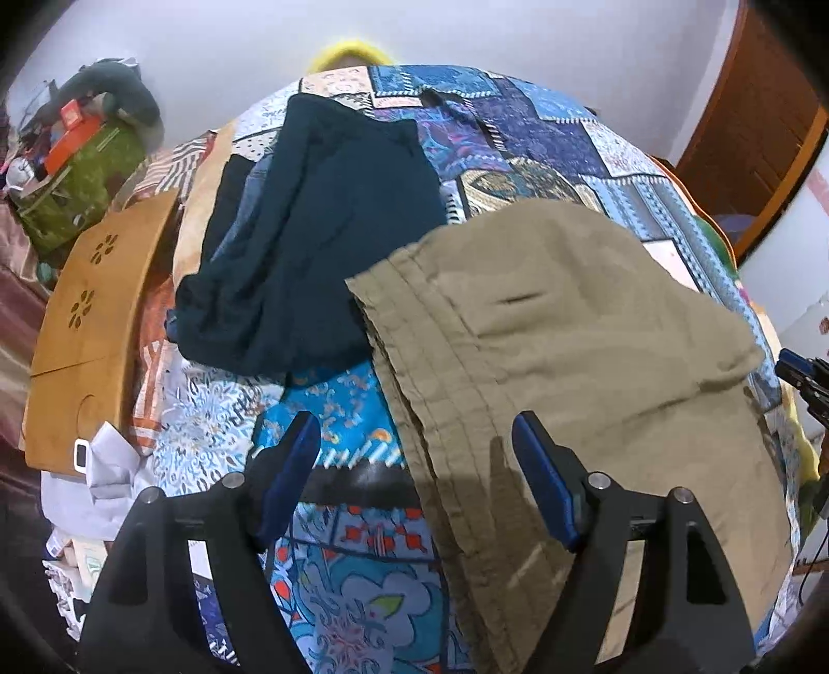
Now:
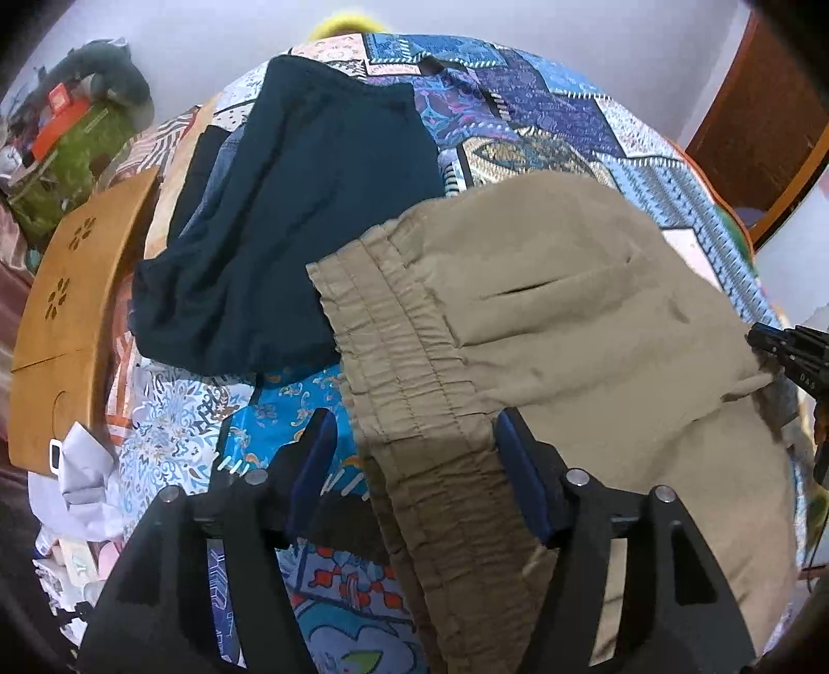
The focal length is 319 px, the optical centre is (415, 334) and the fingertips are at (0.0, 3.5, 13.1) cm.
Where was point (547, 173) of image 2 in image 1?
[535, 200]
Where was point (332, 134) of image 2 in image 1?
[348, 166]
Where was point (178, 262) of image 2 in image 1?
[220, 276]
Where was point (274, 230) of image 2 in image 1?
[303, 251]
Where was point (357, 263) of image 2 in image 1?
[388, 278]
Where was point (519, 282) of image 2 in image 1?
[523, 291]
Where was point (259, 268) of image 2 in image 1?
[288, 282]
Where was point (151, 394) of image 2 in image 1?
[183, 396]
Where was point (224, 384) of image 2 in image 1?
[257, 384]
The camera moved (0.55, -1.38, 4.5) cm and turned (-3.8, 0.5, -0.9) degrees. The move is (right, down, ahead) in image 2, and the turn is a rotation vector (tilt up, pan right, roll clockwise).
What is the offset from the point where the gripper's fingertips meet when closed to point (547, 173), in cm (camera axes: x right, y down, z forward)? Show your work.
In image 1: (535, 200)
Lens distortion: too large to triangulate
Depth ≈ 20.1 cm
Right of the camera ≈ 9.8 cm
Down from the camera ≈ -11.9 cm
Offset = (right, down, depth) − fingertips = (9.8, -11.9, 20.1) − (0.0, 3.5, 13.1) = (9.8, -15.4, 7.0) cm
Is that point where the fingertips would close? no
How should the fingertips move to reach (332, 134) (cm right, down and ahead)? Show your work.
In image 1: (348, 166)
Lens distortion: too large to triangulate
Depth ≈ 25.0 cm
Right of the camera ≈ -7.8 cm
Down from the camera ≈ -18.7 cm
Offset = (right, down, depth) − fingertips = (-7.8, -18.7, 25.0) − (0.0, 3.5, 13.1) = (-7.8, -22.2, 11.9) cm
Is that point where the fingertips would close? no
